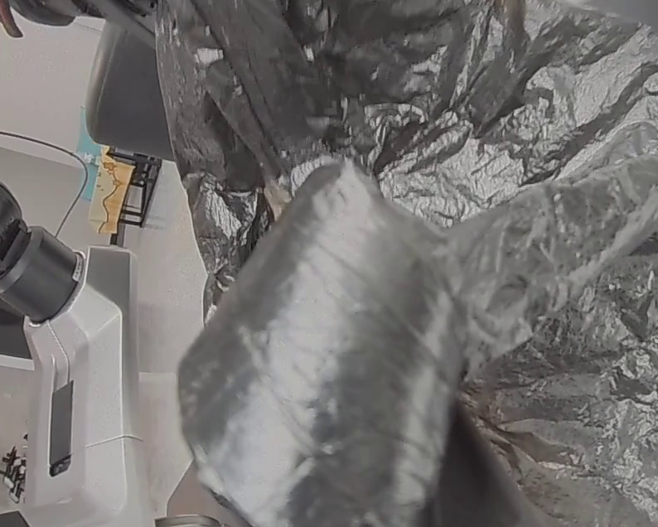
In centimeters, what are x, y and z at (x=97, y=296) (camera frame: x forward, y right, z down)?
(42.7, -23.5, 4.2)

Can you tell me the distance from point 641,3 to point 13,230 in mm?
538

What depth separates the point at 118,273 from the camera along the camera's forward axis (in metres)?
0.465

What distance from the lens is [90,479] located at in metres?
0.322

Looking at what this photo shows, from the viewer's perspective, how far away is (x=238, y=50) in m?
0.110

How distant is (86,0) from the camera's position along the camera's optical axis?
0.138 m

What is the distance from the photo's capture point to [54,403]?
38.7cm

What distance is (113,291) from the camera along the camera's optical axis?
443mm

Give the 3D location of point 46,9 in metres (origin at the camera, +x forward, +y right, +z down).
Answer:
(0.149, -0.128, -0.099)

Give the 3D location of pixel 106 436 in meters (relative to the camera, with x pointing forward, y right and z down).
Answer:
(0.344, -0.183, 0.148)

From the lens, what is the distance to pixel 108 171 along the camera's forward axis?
3.212m

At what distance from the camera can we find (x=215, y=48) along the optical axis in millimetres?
109

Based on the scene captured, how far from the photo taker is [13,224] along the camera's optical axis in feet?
1.273
